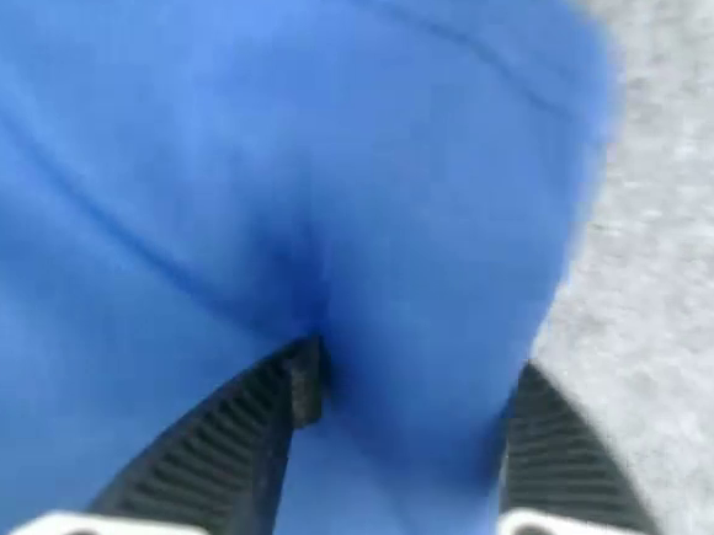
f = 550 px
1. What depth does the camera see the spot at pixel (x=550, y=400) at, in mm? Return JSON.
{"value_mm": 108}
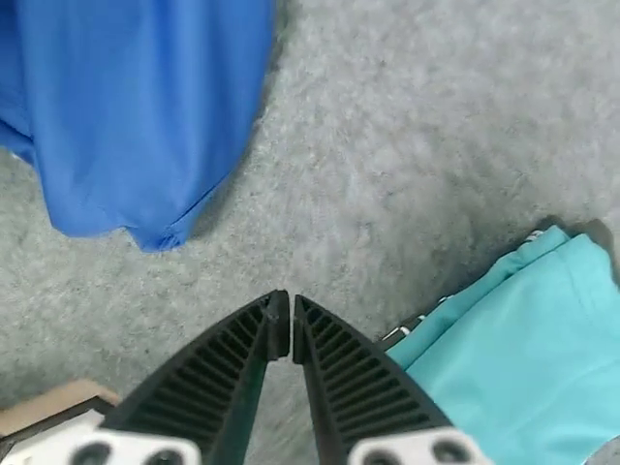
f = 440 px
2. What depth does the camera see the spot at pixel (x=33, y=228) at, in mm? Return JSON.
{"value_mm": 246}
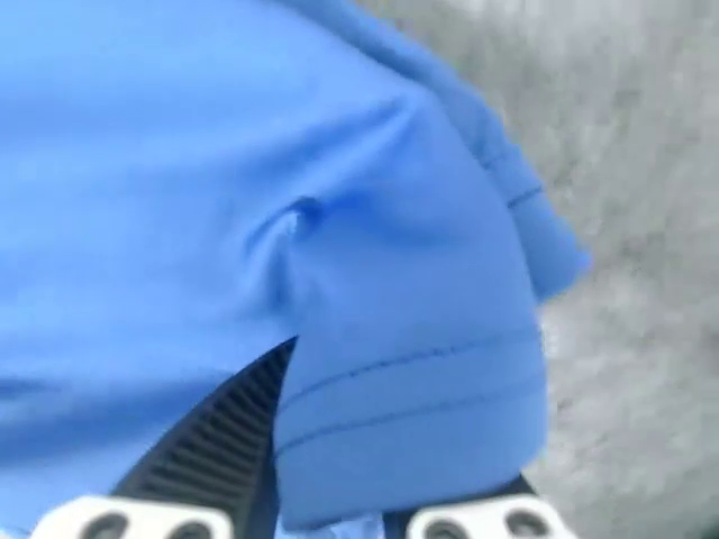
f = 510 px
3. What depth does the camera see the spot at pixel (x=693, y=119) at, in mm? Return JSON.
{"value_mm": 118}
